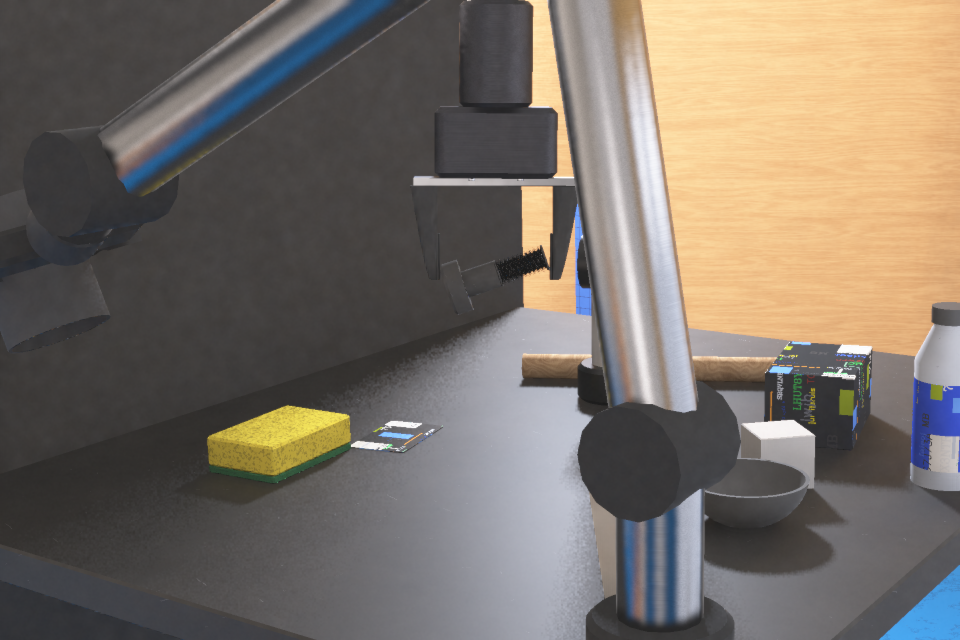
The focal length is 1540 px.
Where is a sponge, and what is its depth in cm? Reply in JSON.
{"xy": [279, 444], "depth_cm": 126.9}
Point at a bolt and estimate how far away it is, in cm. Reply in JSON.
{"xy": [487, 277], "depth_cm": 109.1}
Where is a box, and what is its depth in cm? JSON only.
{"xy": [821, 391], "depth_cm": 131.7}
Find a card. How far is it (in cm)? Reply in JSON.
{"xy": [396, 436], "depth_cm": 138.9}
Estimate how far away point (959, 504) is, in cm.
118.0
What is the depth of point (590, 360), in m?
1.51
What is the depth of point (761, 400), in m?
1.48
